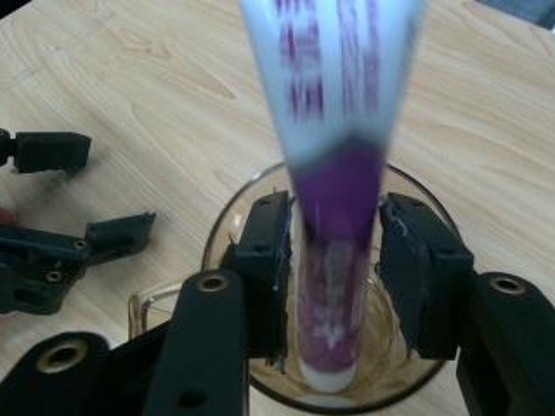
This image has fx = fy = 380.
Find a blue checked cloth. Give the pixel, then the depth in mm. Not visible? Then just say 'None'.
None
